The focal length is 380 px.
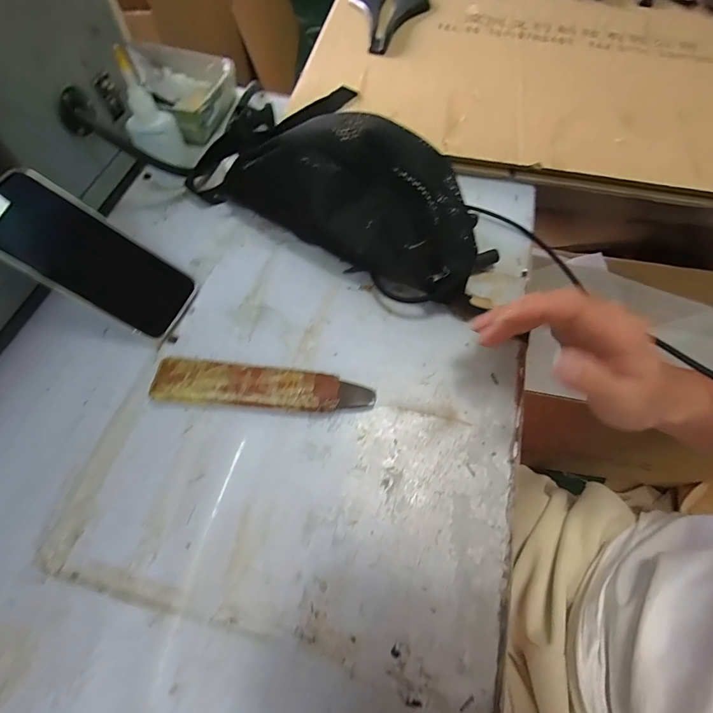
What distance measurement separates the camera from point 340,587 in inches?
10.84

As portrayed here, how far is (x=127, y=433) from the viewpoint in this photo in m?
0.320

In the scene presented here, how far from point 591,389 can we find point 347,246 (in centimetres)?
23.8

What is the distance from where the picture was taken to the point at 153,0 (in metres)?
1.400

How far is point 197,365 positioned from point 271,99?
1.370ft

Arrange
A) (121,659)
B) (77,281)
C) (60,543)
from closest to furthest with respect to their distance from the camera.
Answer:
(121,659) → (60,543) → (77,281)

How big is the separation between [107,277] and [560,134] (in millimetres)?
545

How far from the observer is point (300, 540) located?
288 millimetres

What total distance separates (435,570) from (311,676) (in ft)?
0.350

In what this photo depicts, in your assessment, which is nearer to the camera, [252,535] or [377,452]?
[252,535]

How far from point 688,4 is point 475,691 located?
39.89 inches

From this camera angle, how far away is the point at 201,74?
1.714 ft

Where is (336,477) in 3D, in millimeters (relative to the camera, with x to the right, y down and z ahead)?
(-16, 97, 308)

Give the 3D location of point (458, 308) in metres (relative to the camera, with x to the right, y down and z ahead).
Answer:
(0.102, -0.048, 0.382)

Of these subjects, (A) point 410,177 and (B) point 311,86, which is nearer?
(A) point 410,177

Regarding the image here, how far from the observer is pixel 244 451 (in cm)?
31.5

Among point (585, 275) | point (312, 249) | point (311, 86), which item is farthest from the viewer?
point (585, 275)

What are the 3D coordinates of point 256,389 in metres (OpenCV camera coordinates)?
(-0.084, 0.028, 0.324)

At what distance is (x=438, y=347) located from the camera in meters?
0.363

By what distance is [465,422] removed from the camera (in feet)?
1.089

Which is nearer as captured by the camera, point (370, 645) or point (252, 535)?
point (370, 645)

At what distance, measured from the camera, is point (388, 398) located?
1.108ft

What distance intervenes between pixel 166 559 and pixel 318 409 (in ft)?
0.509
